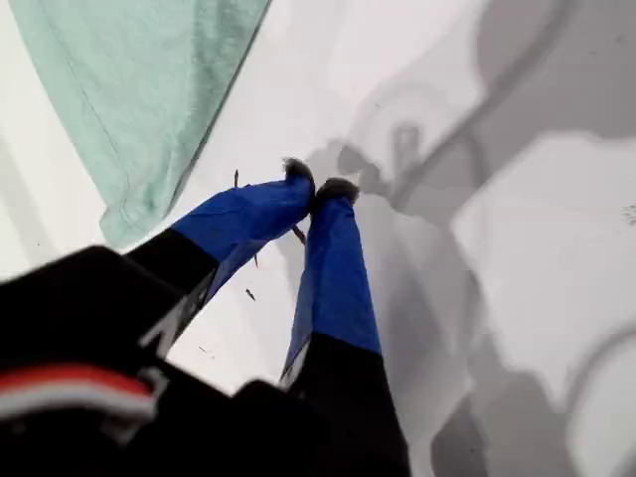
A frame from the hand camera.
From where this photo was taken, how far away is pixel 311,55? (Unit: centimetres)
Looks like 19.1 cm.

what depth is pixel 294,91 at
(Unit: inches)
7.8 in from the camera.

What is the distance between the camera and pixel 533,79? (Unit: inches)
Roughly 6.0 in from the viewpoint.

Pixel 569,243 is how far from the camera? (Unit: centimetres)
Close to 15.5 cm.

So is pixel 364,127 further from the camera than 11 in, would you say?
no

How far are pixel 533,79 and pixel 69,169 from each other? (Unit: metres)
Roughly 0.248 m.

